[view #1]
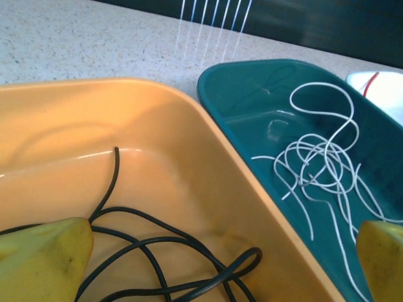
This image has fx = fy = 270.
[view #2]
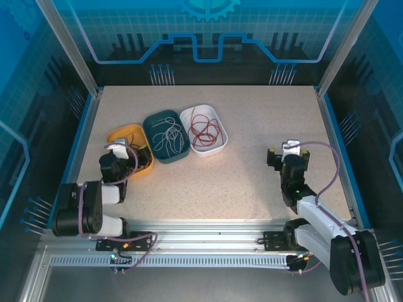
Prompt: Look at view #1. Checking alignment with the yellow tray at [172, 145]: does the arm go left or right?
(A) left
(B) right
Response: (A) left

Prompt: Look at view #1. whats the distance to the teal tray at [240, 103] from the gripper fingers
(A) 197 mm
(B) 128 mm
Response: (A) 197 mm

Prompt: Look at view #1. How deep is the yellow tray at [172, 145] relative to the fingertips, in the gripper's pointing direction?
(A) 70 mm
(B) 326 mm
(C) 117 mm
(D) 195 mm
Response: (C) 117 mm

